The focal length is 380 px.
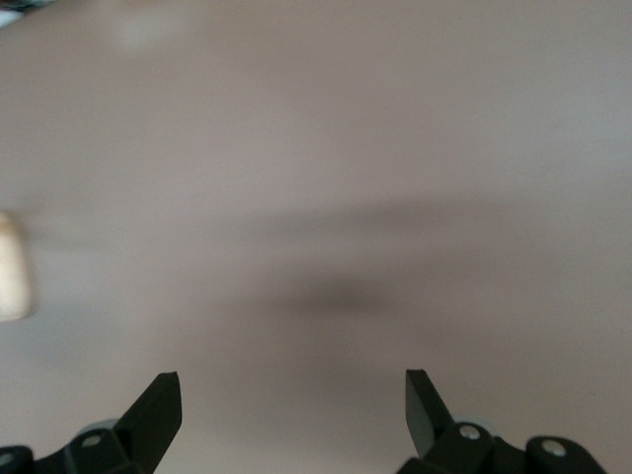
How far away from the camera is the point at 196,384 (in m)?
0.563

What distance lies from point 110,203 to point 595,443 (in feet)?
2.187

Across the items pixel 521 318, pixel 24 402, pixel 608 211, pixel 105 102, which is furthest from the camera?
pixel 24 402

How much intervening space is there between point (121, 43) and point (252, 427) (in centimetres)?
56.0

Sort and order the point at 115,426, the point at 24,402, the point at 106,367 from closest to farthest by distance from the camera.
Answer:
the point at 115,426 → the point at 106,367 → the point at 24,402

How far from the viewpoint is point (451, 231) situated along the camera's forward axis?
0.373m

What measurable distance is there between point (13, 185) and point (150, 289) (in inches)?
14.58

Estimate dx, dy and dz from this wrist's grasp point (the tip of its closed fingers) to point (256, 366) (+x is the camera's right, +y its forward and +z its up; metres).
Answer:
(-0.072, 0.344, -0.111)

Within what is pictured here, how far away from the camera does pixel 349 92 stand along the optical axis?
39.5cm

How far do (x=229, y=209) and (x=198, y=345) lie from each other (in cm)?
20.8

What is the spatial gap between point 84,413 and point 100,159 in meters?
0.478

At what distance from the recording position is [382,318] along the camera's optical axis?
418 millimetres

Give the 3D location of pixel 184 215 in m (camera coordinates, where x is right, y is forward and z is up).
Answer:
(-0.183, 0.521, 0.031)

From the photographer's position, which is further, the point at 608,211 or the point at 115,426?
the point at 608,211

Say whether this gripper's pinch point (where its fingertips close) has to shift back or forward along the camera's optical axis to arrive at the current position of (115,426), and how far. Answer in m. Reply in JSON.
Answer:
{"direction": "back", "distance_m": 0.050}

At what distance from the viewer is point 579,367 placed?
34.3 centimetres

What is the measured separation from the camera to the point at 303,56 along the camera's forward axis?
41.1 cm

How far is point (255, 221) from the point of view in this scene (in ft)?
1.546

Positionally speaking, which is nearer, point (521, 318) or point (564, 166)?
point (564, 166)

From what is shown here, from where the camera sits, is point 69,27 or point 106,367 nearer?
point 69,27

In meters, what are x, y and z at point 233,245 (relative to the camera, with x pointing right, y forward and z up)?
(-0.109, 0.491, -0.009)

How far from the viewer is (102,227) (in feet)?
1.972

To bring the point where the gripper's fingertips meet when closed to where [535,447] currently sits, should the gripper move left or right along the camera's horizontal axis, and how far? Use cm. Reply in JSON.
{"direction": "right", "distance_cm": 6.6}

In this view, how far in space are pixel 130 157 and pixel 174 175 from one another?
87mm

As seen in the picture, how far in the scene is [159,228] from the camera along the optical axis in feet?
1.792

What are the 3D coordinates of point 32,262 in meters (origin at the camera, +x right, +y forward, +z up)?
(-0.534, 0.706, -0.044)

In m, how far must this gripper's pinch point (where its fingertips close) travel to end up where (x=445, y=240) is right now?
0.259
